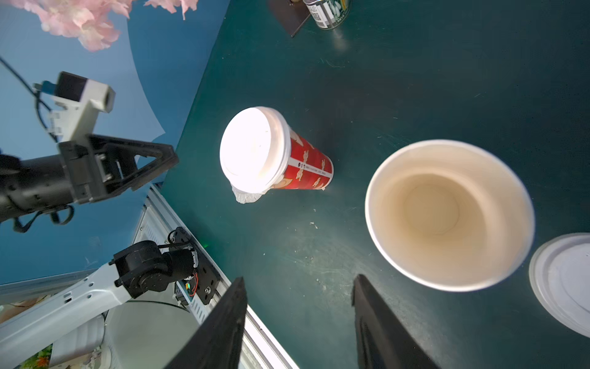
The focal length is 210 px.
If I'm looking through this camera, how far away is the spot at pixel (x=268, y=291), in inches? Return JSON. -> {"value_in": 15.4}
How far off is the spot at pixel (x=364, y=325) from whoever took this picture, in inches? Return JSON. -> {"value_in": 3.3}
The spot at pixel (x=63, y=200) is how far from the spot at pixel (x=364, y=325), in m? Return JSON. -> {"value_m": 0.330}
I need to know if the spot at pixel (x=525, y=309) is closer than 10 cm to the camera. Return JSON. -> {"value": false}
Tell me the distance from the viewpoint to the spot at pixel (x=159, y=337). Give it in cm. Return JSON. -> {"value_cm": 54.9}
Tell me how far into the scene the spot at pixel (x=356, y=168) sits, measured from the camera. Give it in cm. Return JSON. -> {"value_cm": 33.7}
